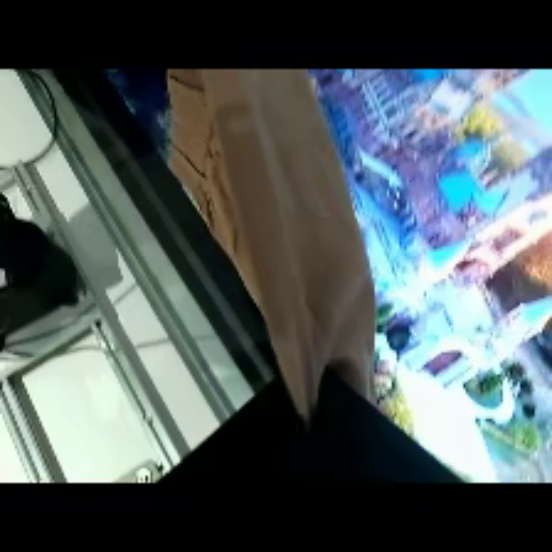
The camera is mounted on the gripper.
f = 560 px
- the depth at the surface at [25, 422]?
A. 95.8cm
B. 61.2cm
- B. 61.2cm
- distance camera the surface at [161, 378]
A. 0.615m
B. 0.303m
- A. 0.615m
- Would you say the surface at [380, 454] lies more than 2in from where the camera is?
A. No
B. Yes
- B. Yes
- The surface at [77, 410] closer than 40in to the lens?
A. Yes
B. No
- A. Yes
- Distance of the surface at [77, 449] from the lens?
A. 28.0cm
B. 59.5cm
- B. 59.5cm
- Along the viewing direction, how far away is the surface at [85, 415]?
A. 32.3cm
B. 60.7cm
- B. 60.7cm
